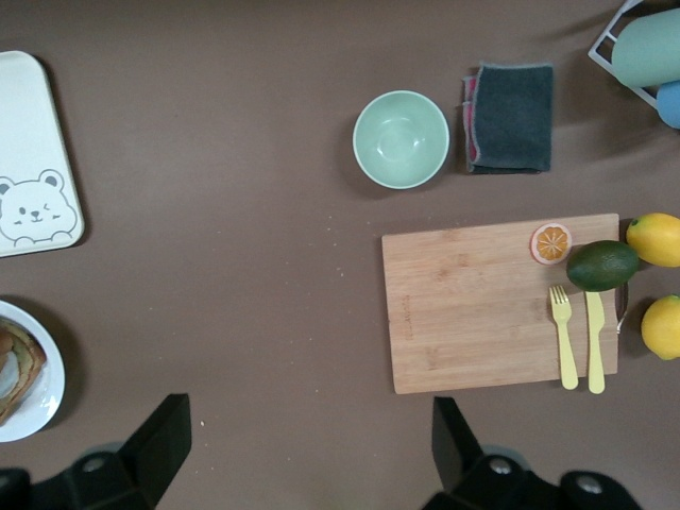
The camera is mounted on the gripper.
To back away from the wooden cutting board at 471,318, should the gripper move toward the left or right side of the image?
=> left
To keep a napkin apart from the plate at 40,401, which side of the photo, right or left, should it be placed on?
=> right
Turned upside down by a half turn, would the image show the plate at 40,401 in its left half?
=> no
